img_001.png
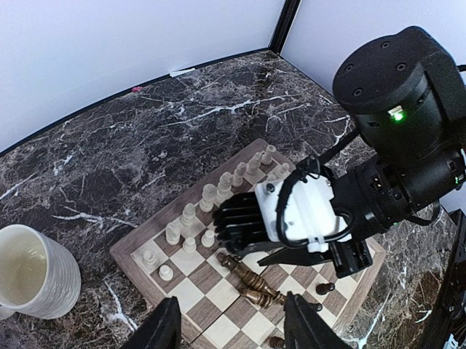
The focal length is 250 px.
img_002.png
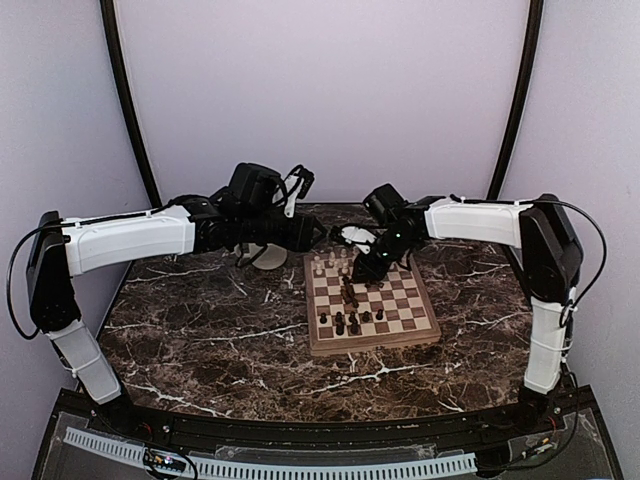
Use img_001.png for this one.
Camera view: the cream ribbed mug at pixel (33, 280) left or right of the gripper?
Left.

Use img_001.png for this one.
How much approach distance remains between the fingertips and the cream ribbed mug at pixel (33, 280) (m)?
About 0.092m.

